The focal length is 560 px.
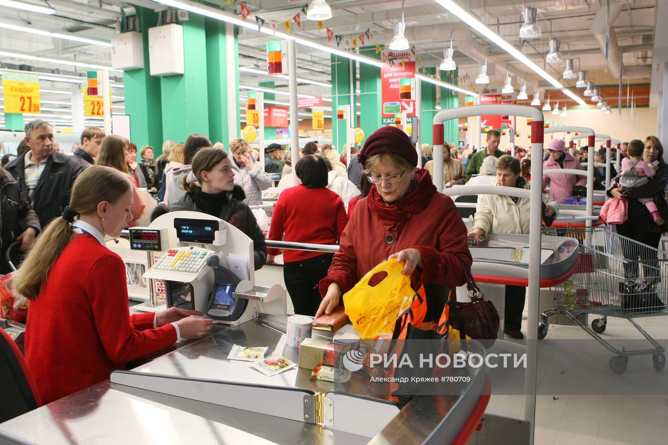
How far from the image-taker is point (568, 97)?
31.5 metres

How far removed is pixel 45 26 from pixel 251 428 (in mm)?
14737

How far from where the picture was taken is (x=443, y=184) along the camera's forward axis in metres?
3.37

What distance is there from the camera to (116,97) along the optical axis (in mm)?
23391

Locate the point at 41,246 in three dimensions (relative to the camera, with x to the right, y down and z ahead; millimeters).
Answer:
(-1094, 89, 2092)

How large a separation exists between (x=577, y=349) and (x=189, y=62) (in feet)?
28.0

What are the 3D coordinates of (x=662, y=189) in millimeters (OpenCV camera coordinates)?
(3766, -383, 6418)

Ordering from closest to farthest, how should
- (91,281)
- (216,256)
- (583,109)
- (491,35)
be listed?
(91,281)
(216,256)
(491,35)
(583,109)

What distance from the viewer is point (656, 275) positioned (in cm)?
396

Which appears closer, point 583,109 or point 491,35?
point 491,35

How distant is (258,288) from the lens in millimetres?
2711

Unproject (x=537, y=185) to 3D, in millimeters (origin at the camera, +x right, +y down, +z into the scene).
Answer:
(945, -173, 2605)

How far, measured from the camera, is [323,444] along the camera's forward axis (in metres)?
1.61

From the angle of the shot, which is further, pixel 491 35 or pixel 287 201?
pixel 491 35

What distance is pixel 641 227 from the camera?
6.46m

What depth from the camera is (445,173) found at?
820 centimetres

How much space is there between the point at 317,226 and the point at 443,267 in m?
2.12

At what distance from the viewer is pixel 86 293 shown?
200cm

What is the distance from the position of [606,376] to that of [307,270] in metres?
2.44

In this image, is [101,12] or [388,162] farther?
[101,12]

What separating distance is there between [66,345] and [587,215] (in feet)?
17.4

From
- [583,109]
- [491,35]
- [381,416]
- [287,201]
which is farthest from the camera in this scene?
[583,109]

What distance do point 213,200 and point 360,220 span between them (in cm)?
104
